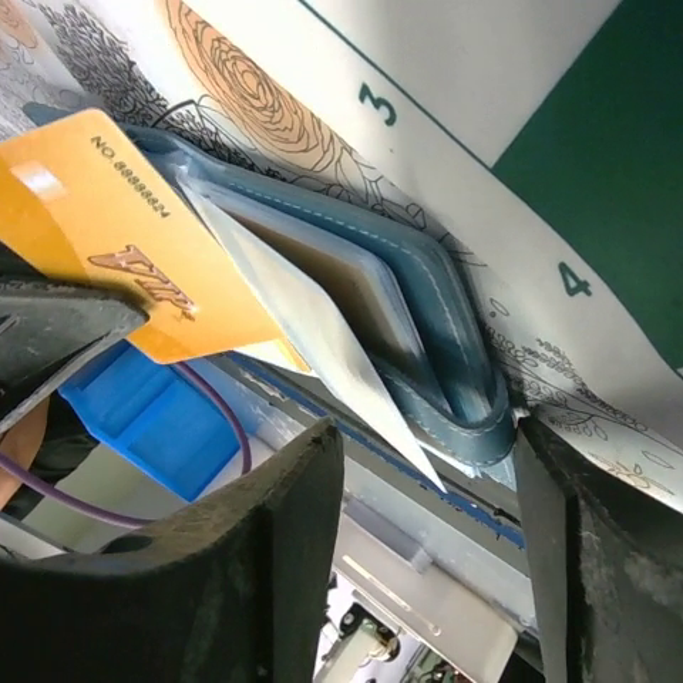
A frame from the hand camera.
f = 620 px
What distance is the orange credit card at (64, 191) from the robot's fingertips? [inches] Round it. Digits only.
Answer:
4
